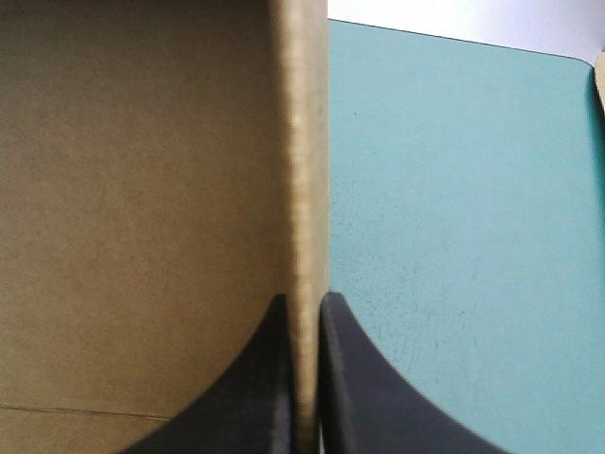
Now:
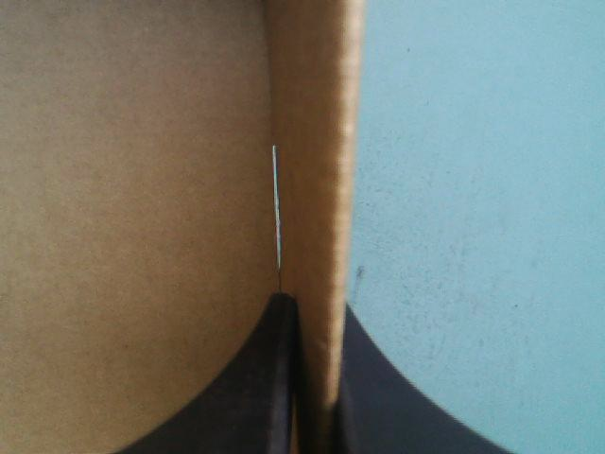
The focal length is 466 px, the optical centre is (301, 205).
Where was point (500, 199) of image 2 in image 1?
[440, 225]
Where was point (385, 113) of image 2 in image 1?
[341, 162]
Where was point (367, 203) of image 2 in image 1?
[331, 235]
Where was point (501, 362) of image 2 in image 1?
[455, 361]
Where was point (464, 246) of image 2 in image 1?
[415, 265]
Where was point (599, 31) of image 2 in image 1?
[506, 92]
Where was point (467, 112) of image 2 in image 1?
[407, 158]
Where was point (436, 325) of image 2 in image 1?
[397, 333]
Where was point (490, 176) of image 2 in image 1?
[430, 208]
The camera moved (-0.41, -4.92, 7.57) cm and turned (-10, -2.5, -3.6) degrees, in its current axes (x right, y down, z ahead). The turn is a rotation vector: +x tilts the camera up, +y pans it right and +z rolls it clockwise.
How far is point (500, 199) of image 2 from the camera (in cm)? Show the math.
Same point in image 1: (440, 225)
Lens distortion: small
Without the rotation = (440, 225) rotated by (10, 2.5, 3.6) degrees = (464, 153)
Parallax in y = 153 - 199 = -46 px
Pixels from centre = 153 - 205 = -52 px
Depth = (focal length * move down - pixels from centre * move ahead) / parallax = (466 * (-4.92) - (-52) * 7.57) / (-46) = (-2292.72 - (-393.64)) / (-46) = -1899.08 / (-46) = 41.3 cm
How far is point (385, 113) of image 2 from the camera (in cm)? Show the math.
Same point in image 1: (341, 162)
Lens distortion: small
Without the rotation = (341, 162) rotated by (10, 2.5, 3.6) degrees = (369, 81)
Parallax in y = 81 - 113 = -32 px
Pixels from centre = 81 - 205 = -124 px
Depth = (focal length * move down - pixels from centre * move ahead) / parallax = (466 * (-4.92) - (-124) * 7.57) / (-32) = (-2292.72 - (-938.68)) / (-32) = -1354.04 / (-32) = 42.3 cm
